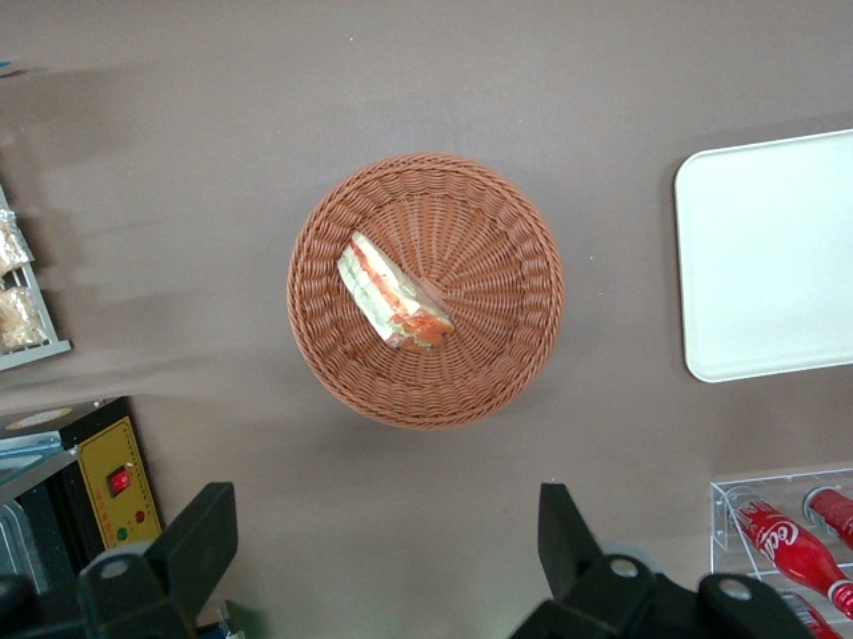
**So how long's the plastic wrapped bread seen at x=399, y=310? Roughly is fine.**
Roughly 14 centimetres.

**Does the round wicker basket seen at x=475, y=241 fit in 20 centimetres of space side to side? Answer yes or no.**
No.

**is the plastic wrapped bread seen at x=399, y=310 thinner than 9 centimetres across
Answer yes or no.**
Yes.

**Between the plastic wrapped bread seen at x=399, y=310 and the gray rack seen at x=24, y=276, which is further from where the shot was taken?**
The gray rack.

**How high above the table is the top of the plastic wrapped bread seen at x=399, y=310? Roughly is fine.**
Roughly 13 centimetres.

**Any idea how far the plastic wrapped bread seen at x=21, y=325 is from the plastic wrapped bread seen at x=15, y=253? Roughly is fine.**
Roughly 8 centimetres.

